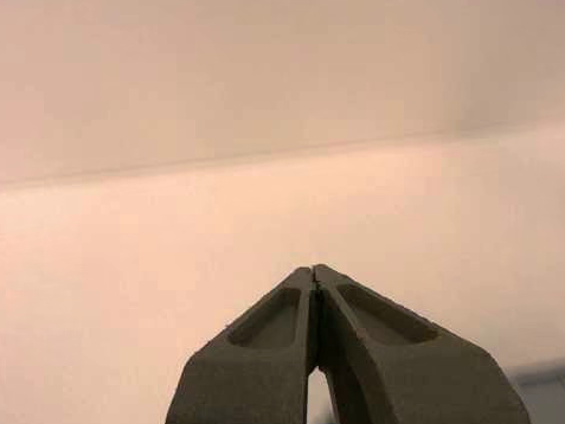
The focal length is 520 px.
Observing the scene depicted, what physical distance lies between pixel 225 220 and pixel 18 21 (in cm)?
30.7

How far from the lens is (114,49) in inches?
21.66

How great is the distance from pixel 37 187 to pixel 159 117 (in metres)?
0.180

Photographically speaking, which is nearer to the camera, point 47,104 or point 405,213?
point 47,104

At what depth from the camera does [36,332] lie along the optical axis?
1.655ft

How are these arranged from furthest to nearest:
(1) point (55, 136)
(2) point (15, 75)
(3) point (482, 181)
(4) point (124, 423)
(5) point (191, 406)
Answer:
(3) point (482, 181) > (1) point (55, 136) > (2) point (15, 75) > (4) point (124, 423) > (5) point (191, 406)

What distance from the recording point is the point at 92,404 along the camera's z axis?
0.460m

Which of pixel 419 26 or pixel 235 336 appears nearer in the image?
pixel 235 336

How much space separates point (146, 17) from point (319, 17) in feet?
0.639

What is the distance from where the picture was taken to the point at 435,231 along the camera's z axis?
649 mm

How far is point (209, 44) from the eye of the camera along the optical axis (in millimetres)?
577

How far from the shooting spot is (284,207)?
65.5 centimetres

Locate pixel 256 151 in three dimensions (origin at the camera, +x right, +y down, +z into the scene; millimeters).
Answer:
(-36, -84, 705)

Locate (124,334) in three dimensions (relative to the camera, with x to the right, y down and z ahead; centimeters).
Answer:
(-15.7, 12.2, 51.1)

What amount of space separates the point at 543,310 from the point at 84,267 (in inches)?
20.16

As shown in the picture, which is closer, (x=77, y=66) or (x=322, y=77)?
(x=77, y=66)

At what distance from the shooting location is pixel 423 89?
0.707 m

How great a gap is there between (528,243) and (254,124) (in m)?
0.381

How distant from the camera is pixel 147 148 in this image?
65.2 cm

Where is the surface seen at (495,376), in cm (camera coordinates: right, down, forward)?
(3.2, 2.5, 7.7)

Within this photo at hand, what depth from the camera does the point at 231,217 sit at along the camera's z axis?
636mm

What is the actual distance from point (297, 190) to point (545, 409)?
1.246 feet

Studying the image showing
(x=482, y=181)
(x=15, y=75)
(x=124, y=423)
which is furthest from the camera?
(x=482, y=181)
